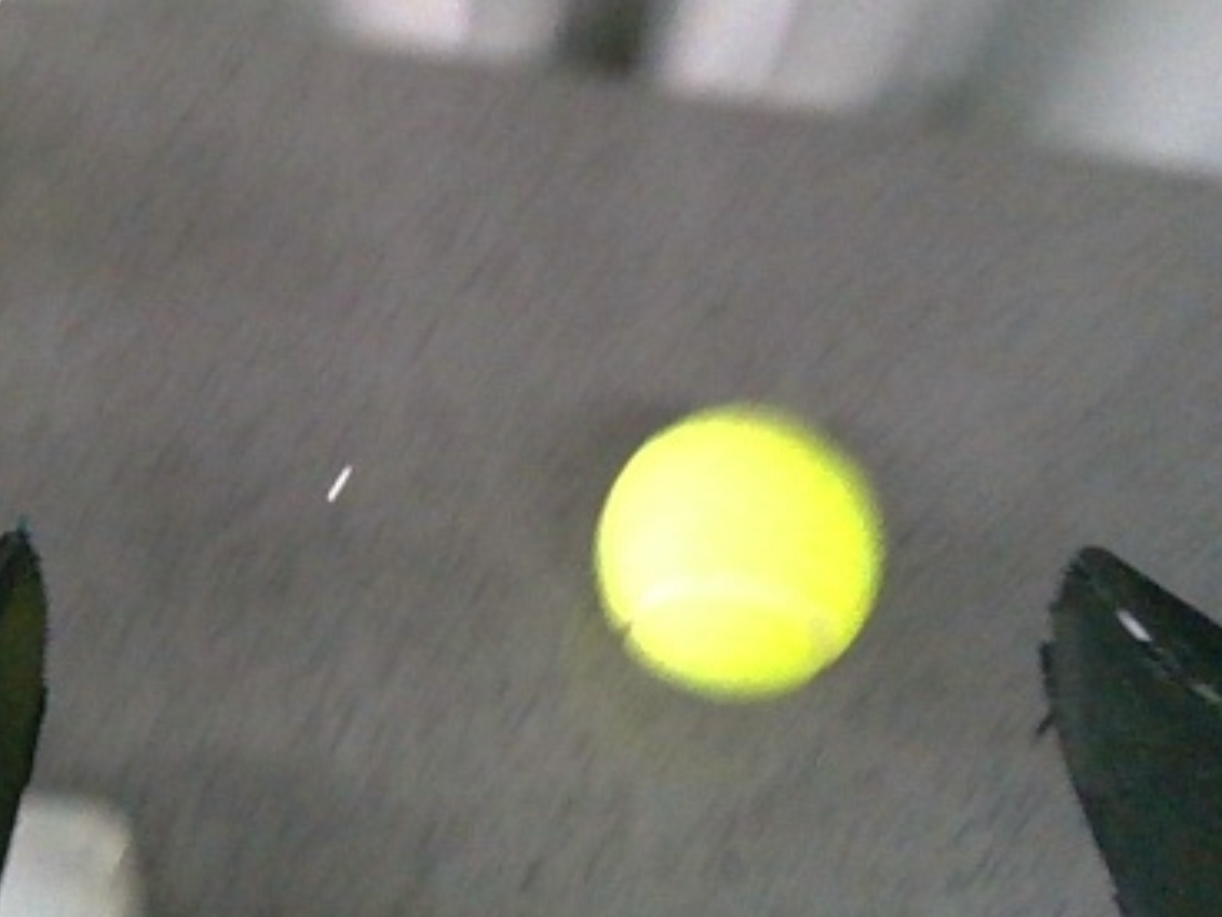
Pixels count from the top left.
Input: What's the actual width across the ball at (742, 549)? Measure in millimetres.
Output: around 65 mm
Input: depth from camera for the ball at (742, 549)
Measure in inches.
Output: around 11.7 in
